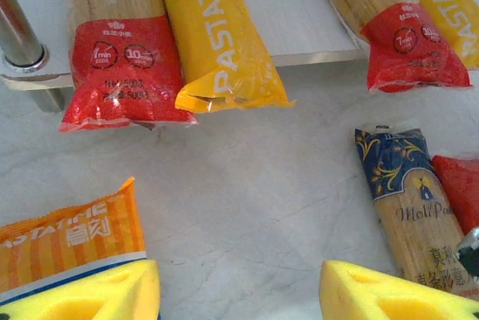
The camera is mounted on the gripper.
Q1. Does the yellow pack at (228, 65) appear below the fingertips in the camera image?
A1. no

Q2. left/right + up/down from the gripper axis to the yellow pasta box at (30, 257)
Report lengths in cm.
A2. left: 13; down: 8

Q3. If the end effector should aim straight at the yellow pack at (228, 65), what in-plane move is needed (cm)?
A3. left: 1; up: 2

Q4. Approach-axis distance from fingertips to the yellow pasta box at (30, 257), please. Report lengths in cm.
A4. 9

